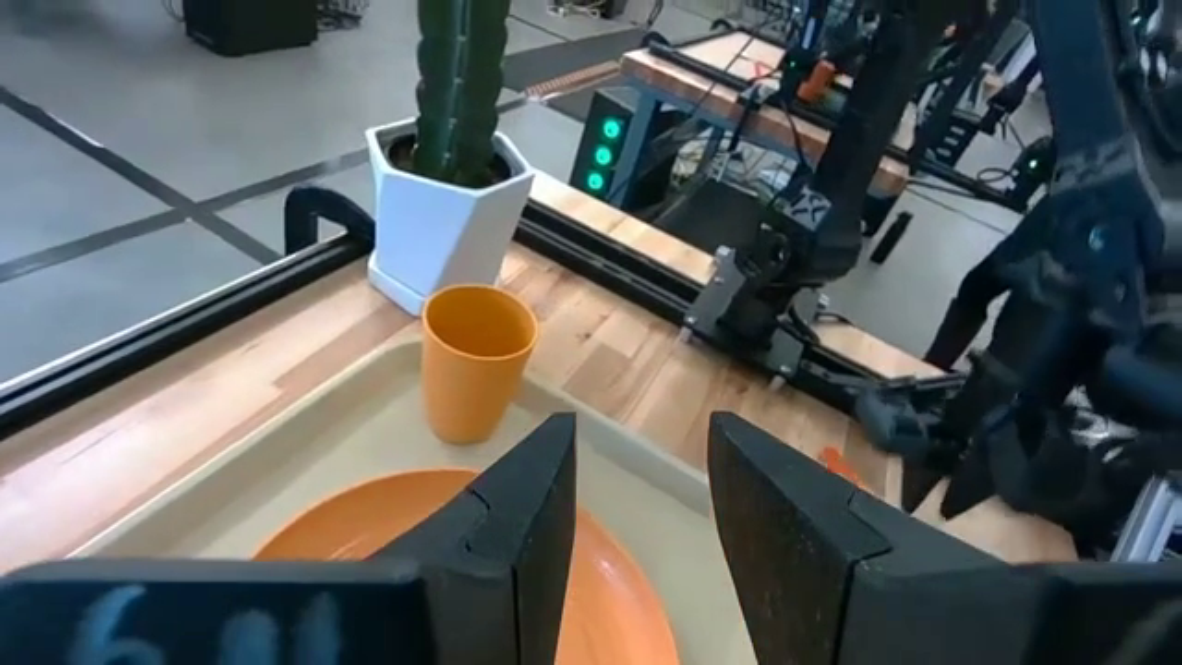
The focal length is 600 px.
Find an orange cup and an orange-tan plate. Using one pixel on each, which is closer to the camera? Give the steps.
Orange cup: at (477, 322), depth ≈ 44.2 cm
Orange-tan plate: at (617, 634), depth ≈ 36.4 cm
Compare the depths: 36.4 < 44.2
Closer: orange-tan plate
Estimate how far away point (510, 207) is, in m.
0.516
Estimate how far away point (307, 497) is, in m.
0.389
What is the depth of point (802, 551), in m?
0.069
